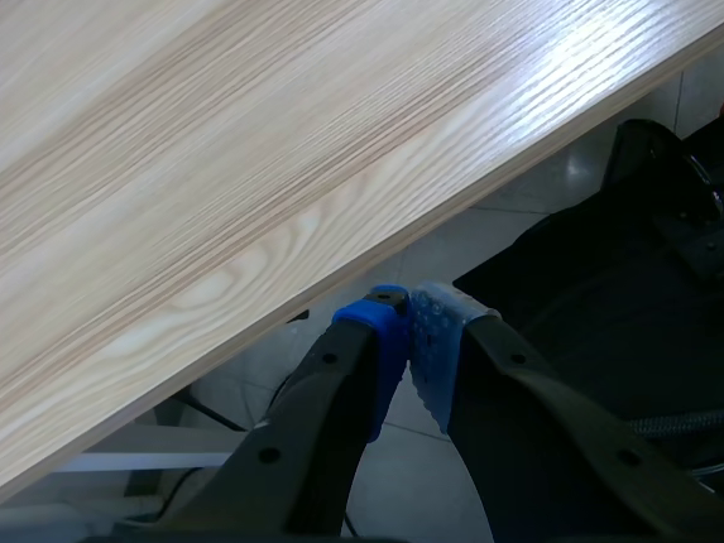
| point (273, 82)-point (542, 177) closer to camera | point (273, 82) |
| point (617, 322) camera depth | 37.3 cm |
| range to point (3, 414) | 26.9 cm |
